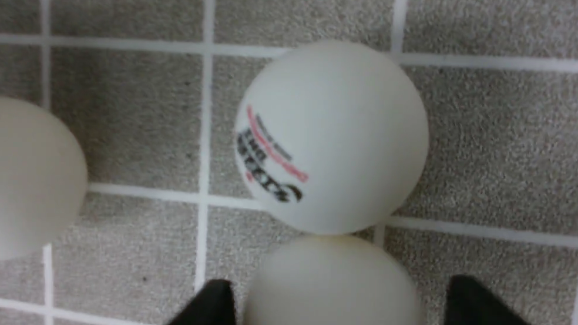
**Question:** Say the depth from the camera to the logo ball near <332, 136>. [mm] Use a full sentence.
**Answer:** The distance from the camera to the logo ball near <332, 136> is 96 mm.

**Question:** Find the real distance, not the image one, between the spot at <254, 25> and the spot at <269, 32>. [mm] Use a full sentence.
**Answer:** The 3D distance between the spot at <254, 25> and the spot at <269, 32> comes to 4 mm.

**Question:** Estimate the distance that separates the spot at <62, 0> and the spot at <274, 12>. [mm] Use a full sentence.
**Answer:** The direct distance between the spot at <62, 0> and the spot at <274, 12> works out to 60 mm.

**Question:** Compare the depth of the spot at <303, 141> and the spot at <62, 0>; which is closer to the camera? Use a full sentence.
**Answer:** In this photo, of the spot at <303, 141> and the spot at <62, 0>, the one closer to the camera is the spot at <303, 141>.

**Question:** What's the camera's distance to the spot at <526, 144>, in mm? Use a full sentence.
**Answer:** The camera sees the spot at <526, 144> at a depth of 123 mm.

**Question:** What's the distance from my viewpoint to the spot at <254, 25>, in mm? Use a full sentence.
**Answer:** The distance from the camera to the spot at <254, 25> is 137 mm.

